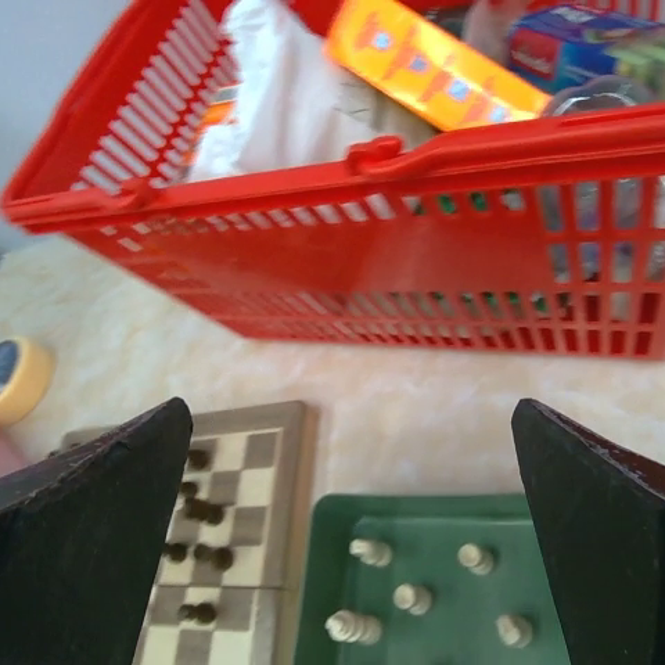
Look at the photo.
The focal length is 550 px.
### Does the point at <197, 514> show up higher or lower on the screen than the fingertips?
Lower.

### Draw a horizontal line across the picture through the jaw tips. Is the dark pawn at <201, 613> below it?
Yes.

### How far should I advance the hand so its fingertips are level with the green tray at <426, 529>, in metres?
Around 0.060 m.

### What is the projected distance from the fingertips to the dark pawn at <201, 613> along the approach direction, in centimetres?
Around 1.6 cm.

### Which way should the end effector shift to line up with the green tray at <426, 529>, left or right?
Right.

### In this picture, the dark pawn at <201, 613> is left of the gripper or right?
Left.

